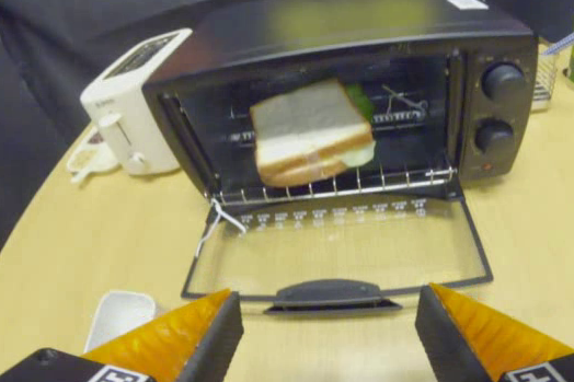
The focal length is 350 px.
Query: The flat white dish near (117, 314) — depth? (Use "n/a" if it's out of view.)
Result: 26.6 cm
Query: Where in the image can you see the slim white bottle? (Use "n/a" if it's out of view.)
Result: n/a
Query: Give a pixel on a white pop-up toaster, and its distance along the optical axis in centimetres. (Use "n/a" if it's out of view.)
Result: (130, 101), 36.1 cm
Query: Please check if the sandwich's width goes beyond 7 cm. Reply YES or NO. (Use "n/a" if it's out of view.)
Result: YES
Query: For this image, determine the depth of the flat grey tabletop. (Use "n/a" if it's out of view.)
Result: n/a
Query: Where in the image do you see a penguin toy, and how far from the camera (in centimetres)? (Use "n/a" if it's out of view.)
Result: n/a
